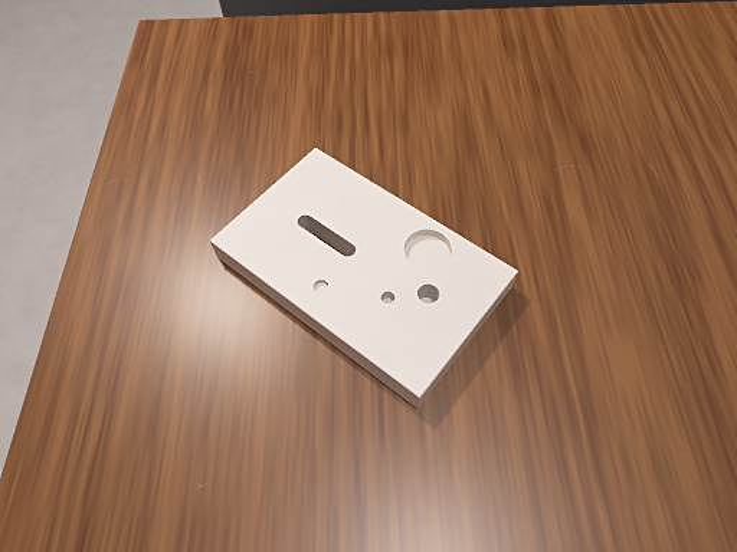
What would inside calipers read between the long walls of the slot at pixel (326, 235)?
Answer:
Around 0.009 m
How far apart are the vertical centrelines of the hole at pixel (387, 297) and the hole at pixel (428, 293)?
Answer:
Around 0.021 m
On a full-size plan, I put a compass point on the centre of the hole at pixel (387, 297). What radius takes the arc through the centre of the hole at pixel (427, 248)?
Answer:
Around 0.036 m
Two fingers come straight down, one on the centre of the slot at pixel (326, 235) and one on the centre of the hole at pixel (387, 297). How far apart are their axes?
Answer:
Around 0.051 m
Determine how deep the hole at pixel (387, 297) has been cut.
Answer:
Around 0.007 m
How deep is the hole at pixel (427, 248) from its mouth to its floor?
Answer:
Around 0.006 m
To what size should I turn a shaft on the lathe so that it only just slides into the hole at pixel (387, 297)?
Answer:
Around 0.007 m
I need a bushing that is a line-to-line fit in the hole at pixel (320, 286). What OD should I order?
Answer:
Around 0.008 m
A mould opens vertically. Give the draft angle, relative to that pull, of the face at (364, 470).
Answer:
Around 90 deg
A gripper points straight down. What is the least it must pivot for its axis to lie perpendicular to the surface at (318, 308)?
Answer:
Around 1 deg
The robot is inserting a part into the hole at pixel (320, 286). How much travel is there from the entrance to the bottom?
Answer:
Around 0.003 m
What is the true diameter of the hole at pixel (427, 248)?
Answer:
Around 0.025 m
